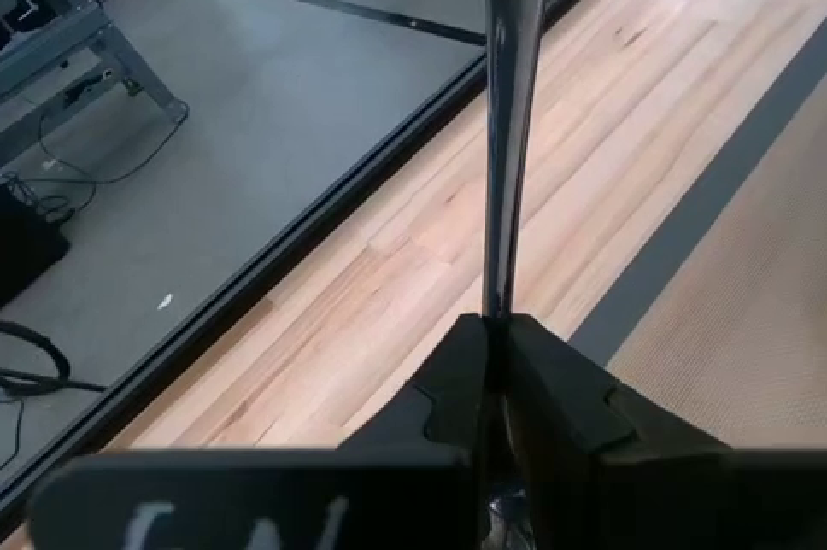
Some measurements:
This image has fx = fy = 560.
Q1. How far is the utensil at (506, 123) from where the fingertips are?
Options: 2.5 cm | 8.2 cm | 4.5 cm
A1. 4.5 cm

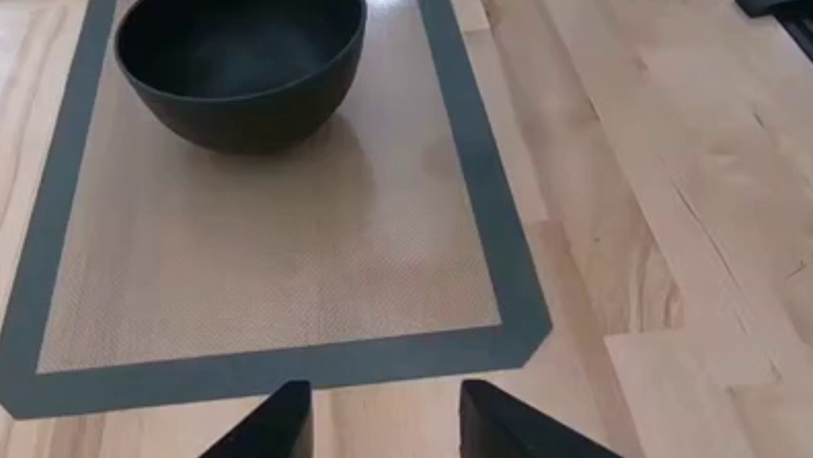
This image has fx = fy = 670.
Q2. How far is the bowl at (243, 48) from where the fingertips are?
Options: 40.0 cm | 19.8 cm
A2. 40.0 cm

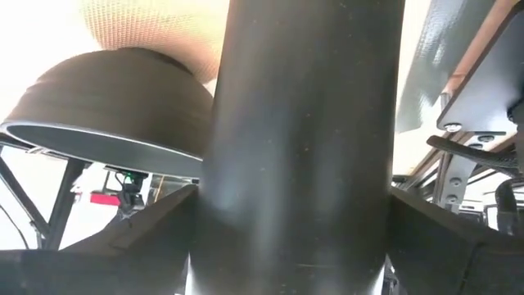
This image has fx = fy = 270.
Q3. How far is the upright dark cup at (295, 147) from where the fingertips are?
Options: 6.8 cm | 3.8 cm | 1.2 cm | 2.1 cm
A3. 3.8 cm

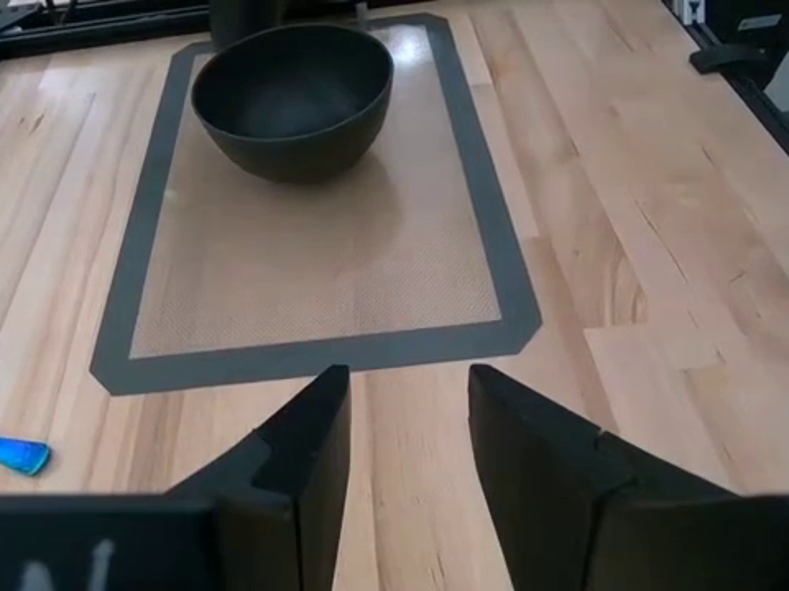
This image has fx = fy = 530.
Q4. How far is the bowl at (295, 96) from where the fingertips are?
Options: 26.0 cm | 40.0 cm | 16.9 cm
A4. 40.0 cm

